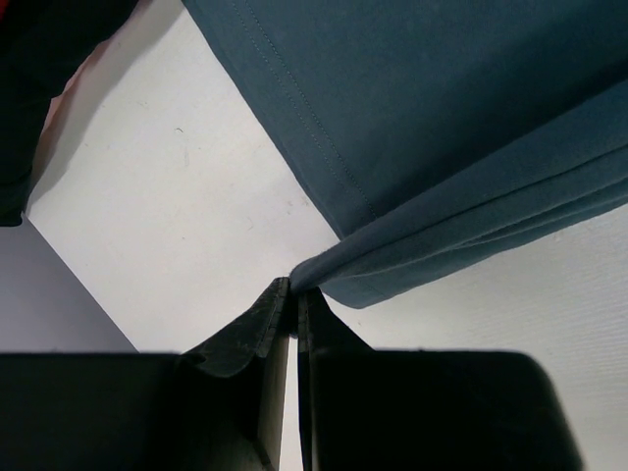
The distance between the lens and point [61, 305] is 36.7 centimetres.
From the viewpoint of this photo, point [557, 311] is 17.9 centimetres away.
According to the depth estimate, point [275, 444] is 6.9 centimetres from the camera.
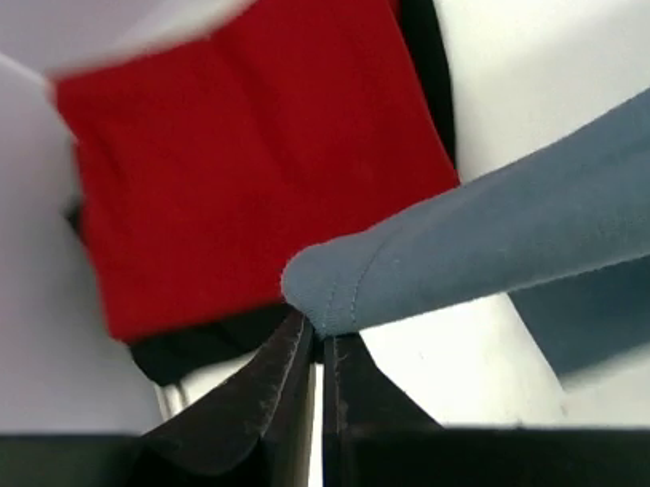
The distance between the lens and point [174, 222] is 41.6 centimetres.
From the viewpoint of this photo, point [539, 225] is 13.8 centimetres away.
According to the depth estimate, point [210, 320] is 42.9 centimetres from the camera.
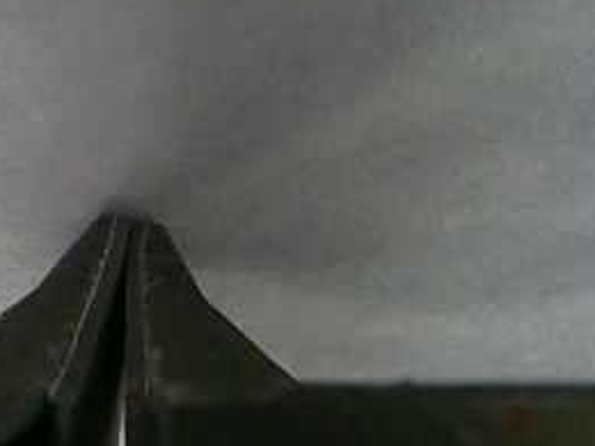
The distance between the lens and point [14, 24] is 12.5 centimetres.
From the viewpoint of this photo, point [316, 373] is 16.3 centimetres away.
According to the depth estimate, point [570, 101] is 13.4 centimetres from the camera.
